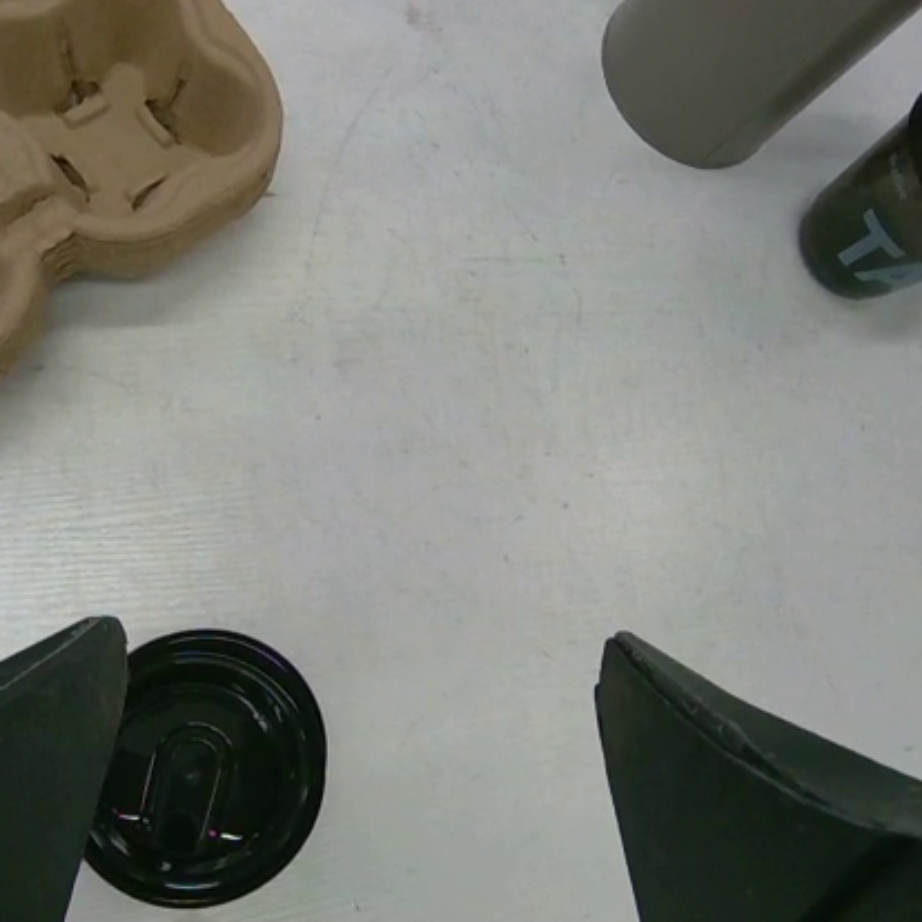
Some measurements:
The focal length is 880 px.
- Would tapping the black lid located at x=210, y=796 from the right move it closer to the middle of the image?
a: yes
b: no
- b: no
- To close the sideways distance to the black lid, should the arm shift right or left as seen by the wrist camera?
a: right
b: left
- b: left
